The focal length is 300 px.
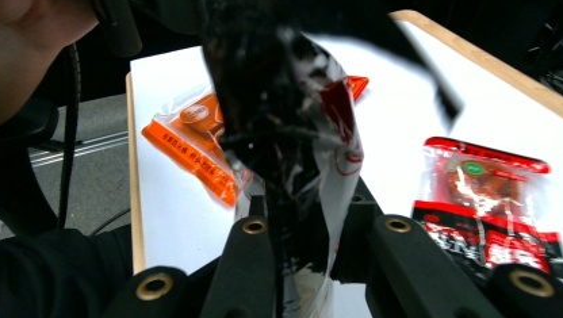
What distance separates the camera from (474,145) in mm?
315

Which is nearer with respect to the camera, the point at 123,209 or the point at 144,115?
the point at 144,115

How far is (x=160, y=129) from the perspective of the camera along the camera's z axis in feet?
1.198

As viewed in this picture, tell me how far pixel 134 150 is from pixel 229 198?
15.3 cm

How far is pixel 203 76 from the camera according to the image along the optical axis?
45.3 cm

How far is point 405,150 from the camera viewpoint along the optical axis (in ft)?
1.115

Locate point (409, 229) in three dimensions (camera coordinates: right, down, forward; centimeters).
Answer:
(3.1, 1.7, 7.1)

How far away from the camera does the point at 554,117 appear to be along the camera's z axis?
0.367 metres

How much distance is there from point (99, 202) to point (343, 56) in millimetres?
1070

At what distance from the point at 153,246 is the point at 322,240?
0.249 meters

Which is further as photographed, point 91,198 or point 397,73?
point 91,198

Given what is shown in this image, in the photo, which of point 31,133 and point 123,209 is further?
point 123,209

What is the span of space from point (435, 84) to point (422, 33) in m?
0.161

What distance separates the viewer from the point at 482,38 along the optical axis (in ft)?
4.630

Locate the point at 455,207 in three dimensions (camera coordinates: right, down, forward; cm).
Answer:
(16.1, 4.5, 27.1)

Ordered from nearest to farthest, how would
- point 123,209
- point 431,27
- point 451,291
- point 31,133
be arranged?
1. point 451,291
2. point 31,133
3. point 431,27
4. point 123,209

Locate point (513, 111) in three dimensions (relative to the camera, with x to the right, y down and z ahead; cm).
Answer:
(30.0, -6.1, 37.6)

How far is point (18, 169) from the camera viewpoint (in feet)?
1.352

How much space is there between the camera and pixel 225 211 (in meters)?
0.295

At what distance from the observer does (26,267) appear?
0.923 feet

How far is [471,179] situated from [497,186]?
0.022 metres

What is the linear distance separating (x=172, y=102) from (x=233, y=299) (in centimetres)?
40.5

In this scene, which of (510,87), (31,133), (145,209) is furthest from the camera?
(510,87)
